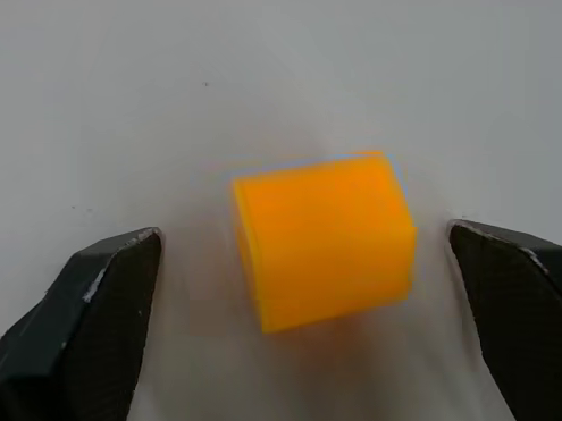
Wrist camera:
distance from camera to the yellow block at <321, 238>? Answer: The camera is 3.2 in from the yellow block at <321, 238>.
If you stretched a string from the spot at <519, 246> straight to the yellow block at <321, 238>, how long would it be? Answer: 1.3 in or so.
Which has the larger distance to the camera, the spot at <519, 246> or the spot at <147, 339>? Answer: The spot at <147, 339>, it's more distant.
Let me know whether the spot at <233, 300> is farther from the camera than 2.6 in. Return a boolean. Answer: True
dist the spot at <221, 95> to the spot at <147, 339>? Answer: Roughly 2.8 in.
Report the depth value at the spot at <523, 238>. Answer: The depth is 3.2 in.
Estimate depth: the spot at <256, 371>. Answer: Maybe 3.8 in.
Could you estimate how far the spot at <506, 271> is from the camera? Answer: Estimated at 3.1 in.
